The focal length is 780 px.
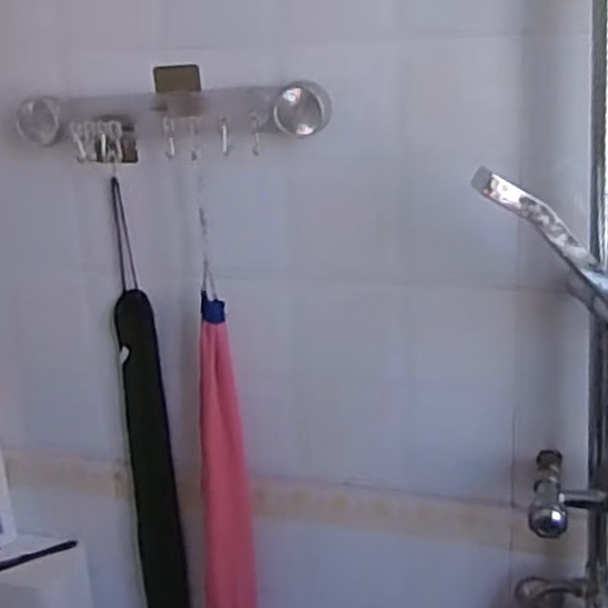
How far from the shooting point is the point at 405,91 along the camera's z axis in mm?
914

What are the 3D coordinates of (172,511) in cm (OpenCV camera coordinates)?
(-19.3, 30.6, 118.1)

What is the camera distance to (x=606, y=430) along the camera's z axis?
2.898 feet

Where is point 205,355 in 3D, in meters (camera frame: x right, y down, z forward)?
(-0.128, 0.065, 1.020)

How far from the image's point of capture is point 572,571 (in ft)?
3.25

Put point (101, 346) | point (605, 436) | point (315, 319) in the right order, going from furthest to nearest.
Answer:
point (101, 346)
point (315, 319)
point (605, 436)

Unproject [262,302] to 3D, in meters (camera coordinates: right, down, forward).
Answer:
(-0.053, -0.002, 1.014)

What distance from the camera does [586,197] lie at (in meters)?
0.83

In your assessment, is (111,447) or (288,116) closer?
(288,116)

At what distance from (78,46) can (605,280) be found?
70.3 cm

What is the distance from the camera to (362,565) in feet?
3.70

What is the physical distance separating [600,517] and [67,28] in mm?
901

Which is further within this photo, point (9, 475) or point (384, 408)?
point (9, 475)

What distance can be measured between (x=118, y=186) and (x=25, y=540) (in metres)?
0.60

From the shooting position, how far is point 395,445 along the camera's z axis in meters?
1.06

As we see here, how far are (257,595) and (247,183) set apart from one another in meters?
0.60

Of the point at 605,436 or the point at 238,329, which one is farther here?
the point at 238,329

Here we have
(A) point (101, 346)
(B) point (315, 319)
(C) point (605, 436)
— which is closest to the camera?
(C) point (605, 436)

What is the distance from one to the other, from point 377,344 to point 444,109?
0.31m

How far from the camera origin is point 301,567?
3.762 ft

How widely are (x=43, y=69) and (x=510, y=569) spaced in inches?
35.92

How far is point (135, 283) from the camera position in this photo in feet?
3.52

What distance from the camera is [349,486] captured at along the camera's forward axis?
109.1cm
